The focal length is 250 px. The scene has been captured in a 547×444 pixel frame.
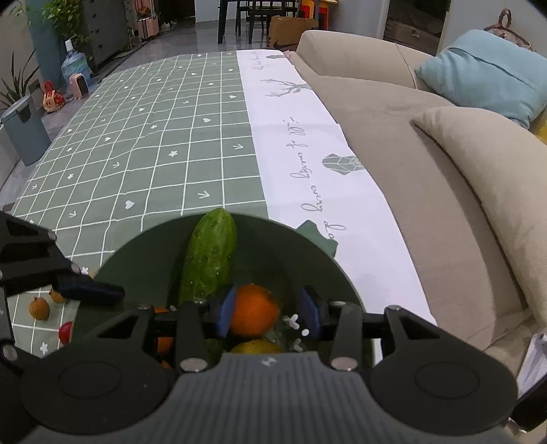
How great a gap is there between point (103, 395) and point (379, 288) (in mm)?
249

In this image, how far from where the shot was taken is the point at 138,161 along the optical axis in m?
0.34

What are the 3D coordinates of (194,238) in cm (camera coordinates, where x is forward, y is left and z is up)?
(16.6, 5.1, -0.5)

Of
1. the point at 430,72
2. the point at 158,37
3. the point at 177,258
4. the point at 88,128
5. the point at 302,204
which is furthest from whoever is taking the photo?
the point at 158,37

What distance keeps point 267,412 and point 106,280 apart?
165 mm

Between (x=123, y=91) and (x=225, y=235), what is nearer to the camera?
(x=225, y=235)

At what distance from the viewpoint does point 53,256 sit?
0.11 metres

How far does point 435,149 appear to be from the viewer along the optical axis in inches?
14.99

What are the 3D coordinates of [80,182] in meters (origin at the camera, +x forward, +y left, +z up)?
(0.319, 0.302, 0.075)

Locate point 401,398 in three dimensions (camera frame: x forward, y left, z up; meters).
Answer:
(0.042, -0.029, -0.037)

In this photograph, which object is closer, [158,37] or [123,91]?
[123,91]

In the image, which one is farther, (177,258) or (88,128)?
(88,128)

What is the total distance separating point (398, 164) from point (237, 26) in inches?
136.85

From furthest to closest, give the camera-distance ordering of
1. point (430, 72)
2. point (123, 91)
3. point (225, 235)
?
point (430, 72) → point (123, 91) → point (225, 235)

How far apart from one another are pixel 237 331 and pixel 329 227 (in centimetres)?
15.9

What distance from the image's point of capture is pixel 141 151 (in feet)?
1.18

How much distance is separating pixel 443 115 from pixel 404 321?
45.9 centimetres

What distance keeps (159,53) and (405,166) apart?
302.3cm

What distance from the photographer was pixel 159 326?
82 mm

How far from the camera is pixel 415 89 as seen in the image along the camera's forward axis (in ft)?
1.97

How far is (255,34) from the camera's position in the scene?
8.160 ft

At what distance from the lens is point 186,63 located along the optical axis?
2.090ft

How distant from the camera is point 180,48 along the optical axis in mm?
2256
